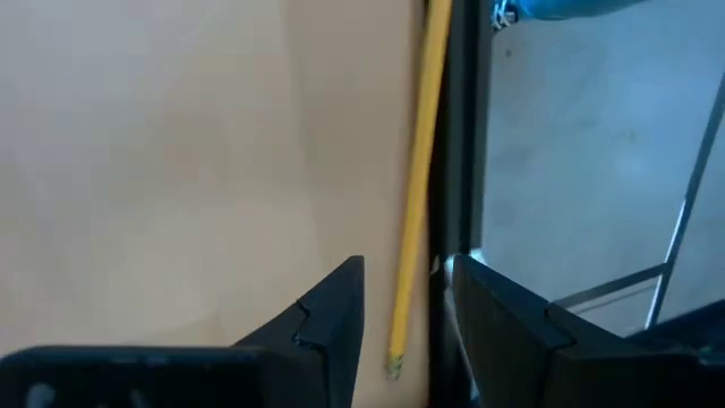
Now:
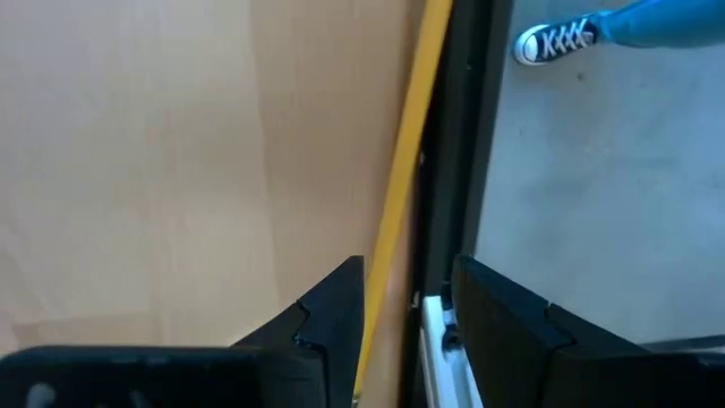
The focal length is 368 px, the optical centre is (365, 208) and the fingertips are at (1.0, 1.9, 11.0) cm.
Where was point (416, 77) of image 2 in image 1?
[427, 68]
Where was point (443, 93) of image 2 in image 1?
[448, 80]
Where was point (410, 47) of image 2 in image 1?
[420, 35]
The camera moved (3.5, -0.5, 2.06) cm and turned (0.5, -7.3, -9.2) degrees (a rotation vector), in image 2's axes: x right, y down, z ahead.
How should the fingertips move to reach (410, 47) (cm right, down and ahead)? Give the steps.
Match in image 1: (420, 35)
Lens distortion: small
With the camera's turn undone = (420, 35) rotated by (-0.5, 7.3, 9.2) degrees = (496, 48)
Shift in x = 496 - 410 = 86 px
Pixels from centre = 496 - 365 = 131 px
Depth = (focal length · move right - pixels from centre · move ahead) / shift = (368 · 3.5 - 131 · 2.06) / 86 = (1288 - 269.86) / 86 = 1018.14 / 86 = 11.8 cm
Right of the camera = (x - centre x) · depth / focal length = (410 - 365) · 11.8 / 368 = 1.4 cm
Down from the camera = (y - centre y) · depth / focal length = (47 - 208) · 11.8 / 368 = -5.2 cm
Offset = (right, down, depth) - fingertips = (1.4, -5.2, 11.8) - (1.0, 1.9, 11.0) = (0.4, -7.1, 0.8) cm
Between the fingers? no
